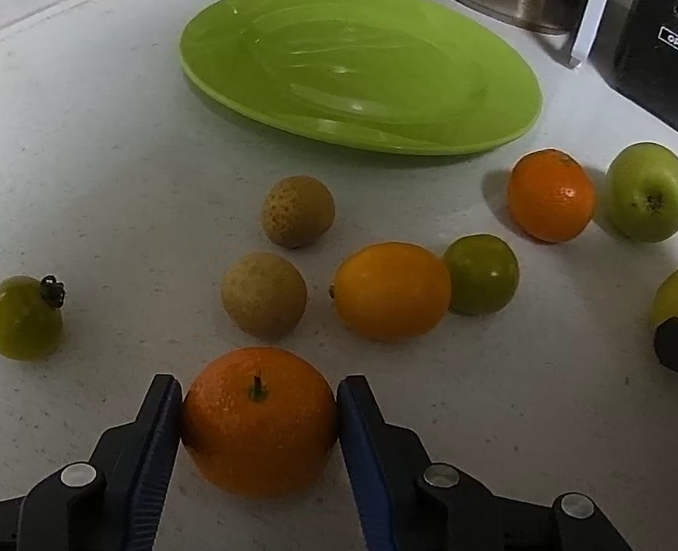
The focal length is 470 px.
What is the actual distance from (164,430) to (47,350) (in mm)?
71

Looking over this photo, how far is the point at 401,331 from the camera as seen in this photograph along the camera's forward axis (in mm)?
146

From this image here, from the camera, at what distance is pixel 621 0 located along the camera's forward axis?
412mm

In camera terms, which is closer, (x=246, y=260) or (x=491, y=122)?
(x=246, y=260)

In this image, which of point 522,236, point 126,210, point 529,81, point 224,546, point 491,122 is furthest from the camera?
point 529,81

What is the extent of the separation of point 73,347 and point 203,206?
7.9cm

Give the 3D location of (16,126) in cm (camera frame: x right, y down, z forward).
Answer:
(-17.7, -8.5, 20.9)

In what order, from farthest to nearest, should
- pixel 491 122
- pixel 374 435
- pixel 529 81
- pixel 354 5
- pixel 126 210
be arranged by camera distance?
1. pixel 354 5
2. pixel 529 81
3. pixel 491 122
4. pixel 126 210
5. pixel 374 435

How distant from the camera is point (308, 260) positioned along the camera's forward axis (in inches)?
6.99

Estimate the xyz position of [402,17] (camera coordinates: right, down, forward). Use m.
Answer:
(0.054, -0.191, 0.315)

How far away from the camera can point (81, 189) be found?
186 mm

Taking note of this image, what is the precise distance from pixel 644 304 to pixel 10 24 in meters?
0.495

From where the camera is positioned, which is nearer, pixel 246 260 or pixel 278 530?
pixel 278 530

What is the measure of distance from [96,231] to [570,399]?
195 mm

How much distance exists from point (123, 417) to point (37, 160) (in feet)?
0.477

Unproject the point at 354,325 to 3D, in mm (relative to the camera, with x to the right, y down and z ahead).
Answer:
(5, 16, 147)

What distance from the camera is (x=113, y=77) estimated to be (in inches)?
9.61

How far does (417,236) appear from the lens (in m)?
0.192

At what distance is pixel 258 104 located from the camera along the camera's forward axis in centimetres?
20.7

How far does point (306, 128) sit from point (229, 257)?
0.066m

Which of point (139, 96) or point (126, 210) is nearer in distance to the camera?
point (126, 210)

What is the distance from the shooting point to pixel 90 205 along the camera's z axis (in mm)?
180

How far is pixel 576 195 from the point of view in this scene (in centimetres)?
18.1
